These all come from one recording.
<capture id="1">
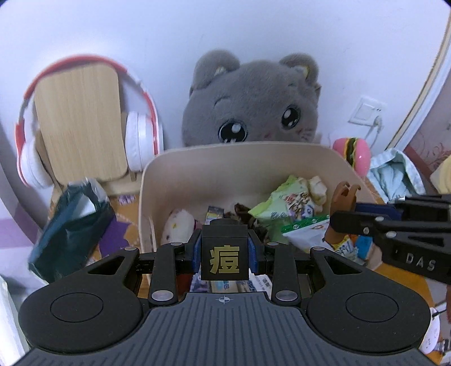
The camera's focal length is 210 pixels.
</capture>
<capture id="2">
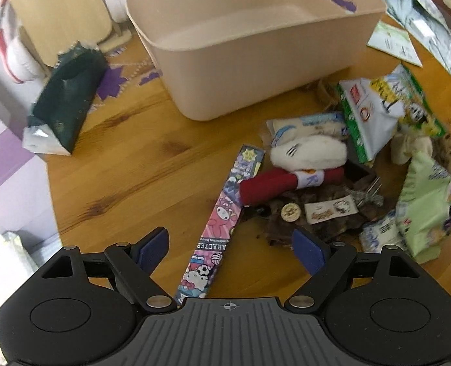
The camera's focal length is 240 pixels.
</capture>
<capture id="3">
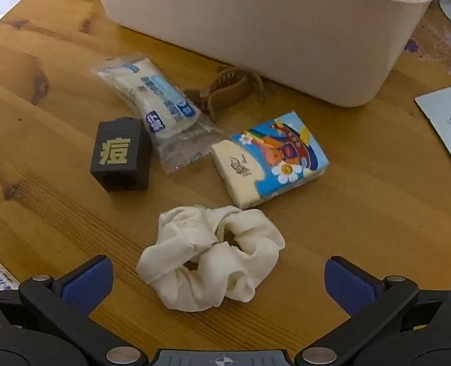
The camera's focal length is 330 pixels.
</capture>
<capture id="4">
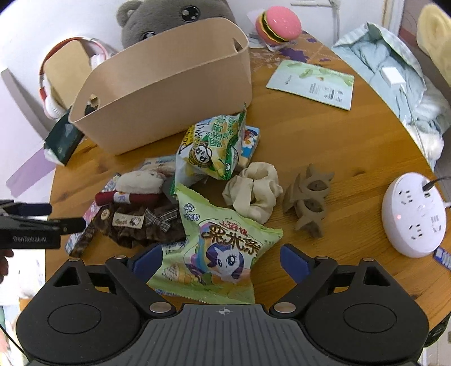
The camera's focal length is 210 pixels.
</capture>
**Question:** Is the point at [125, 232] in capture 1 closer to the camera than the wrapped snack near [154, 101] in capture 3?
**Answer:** No.

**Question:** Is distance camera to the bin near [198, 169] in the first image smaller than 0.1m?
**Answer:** No.

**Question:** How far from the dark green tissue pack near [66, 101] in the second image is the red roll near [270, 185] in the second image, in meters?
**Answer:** 0.268m.

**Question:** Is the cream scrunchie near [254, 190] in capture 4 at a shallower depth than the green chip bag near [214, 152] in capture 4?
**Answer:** No.

